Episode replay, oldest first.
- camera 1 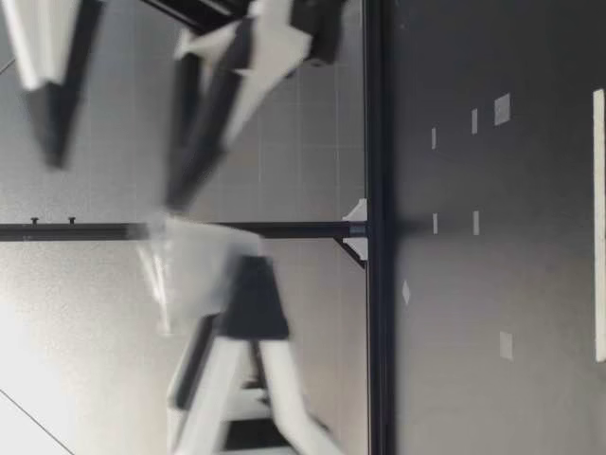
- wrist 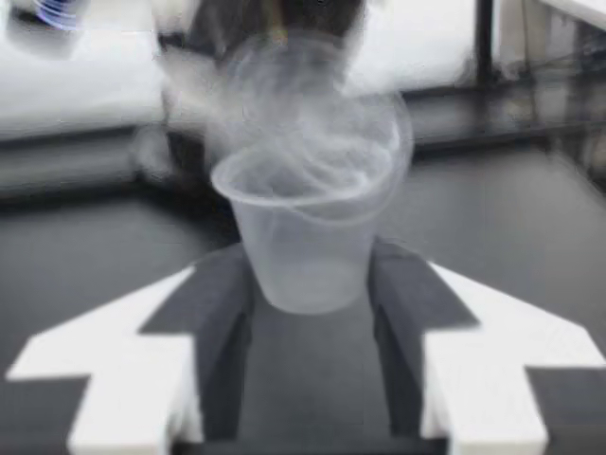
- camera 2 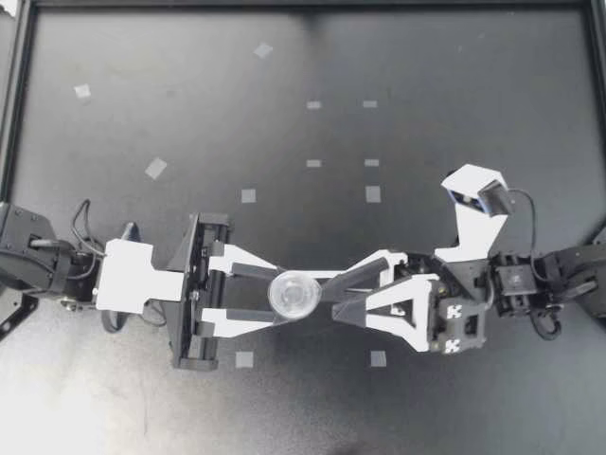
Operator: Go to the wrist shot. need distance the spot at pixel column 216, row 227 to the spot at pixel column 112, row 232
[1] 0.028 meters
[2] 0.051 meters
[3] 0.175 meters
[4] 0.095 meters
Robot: 4
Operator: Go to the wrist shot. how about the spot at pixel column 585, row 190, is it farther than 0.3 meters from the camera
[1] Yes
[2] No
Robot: 1
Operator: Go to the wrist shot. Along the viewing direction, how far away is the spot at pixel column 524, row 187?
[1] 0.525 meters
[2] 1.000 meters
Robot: 1
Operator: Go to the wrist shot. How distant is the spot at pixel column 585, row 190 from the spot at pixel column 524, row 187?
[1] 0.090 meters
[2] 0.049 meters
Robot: 2
